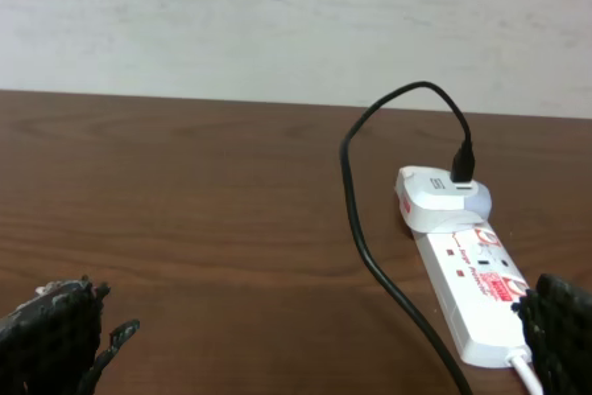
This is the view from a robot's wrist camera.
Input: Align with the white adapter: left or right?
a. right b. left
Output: a.
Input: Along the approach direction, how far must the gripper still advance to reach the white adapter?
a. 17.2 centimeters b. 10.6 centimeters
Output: a.
